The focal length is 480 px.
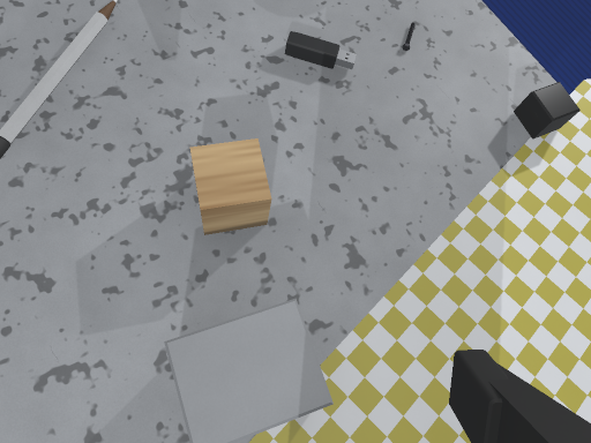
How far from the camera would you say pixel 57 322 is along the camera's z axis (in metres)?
0.238

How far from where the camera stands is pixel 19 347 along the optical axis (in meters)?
0.231

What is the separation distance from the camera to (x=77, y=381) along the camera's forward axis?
22.9 centimetres

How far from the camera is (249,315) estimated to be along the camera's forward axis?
0.664 ft

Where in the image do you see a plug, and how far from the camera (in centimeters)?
[318,51], 30.5 centimeters

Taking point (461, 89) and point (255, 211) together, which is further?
point (461, 89)

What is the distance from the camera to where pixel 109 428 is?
0.732 feet

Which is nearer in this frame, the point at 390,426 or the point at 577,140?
the point at 390,426

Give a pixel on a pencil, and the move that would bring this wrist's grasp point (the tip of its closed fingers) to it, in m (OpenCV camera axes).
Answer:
(53,77), offset (-0.125, -0.119, 0.171)

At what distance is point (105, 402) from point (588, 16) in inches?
76.26

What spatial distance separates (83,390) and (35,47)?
207 mm

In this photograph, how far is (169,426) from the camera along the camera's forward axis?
0.226 metres

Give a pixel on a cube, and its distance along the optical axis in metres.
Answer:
(231, 186), 0.238 metres

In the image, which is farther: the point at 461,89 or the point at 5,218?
the point at 461,89

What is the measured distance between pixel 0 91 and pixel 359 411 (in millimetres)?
268

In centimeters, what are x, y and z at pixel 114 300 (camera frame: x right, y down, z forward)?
(-9.2, 4.0, 24.5)

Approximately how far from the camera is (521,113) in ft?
1.029

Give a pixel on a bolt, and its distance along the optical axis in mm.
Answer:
(409,37), 330 mm

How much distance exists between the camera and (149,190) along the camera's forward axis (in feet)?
0.883

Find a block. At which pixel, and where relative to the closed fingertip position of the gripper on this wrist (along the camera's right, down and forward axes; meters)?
[247, 375], offset (-0.004, 0.026, 0.085)

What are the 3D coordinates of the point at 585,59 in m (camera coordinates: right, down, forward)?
(0.938, -0.524, 1.558)

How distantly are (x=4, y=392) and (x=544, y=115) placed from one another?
33.1cm
